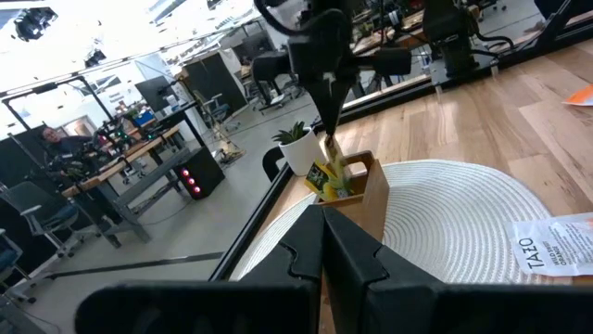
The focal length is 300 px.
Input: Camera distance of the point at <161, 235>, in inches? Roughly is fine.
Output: 115 inches
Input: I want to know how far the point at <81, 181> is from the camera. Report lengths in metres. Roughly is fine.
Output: 2.82 metres
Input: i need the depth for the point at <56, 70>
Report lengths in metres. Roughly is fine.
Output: 3.99 metres
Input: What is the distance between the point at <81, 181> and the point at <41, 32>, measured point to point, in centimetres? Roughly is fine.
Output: 252 centimetres
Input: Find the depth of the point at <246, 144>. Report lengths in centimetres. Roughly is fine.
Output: 438 centimetres
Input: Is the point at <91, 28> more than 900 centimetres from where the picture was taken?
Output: No
